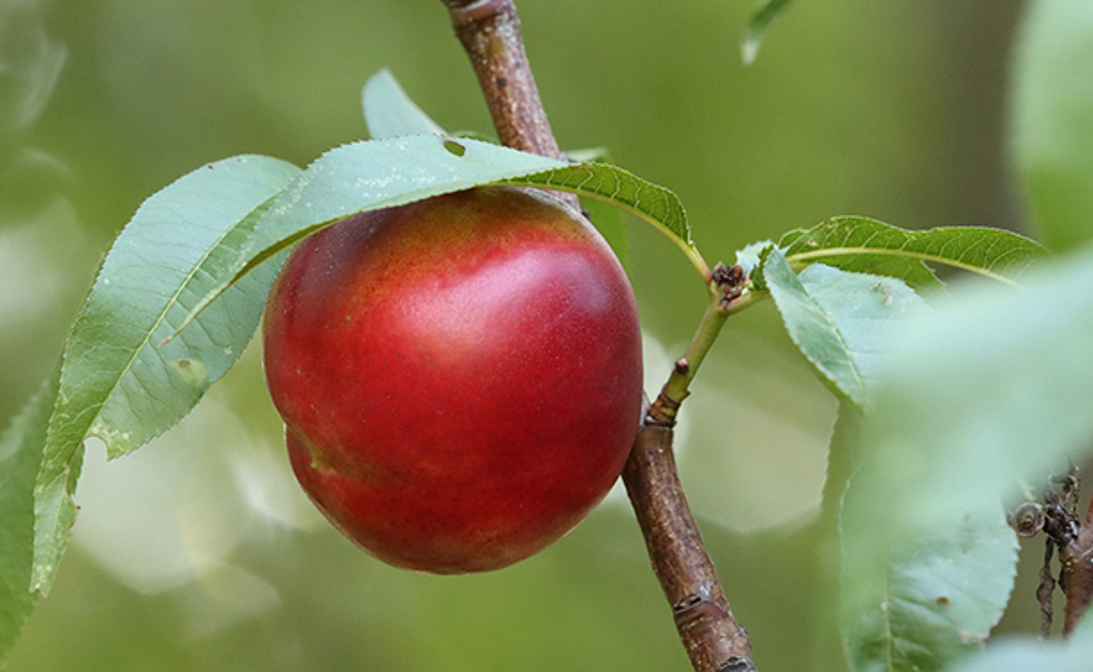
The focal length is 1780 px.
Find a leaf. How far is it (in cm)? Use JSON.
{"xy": [427, 180], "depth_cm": 28.8}
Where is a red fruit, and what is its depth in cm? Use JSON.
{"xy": [457, 375], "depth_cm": 30.7}
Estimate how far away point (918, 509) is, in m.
0.193
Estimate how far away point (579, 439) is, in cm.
31.9
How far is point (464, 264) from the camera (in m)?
0.313
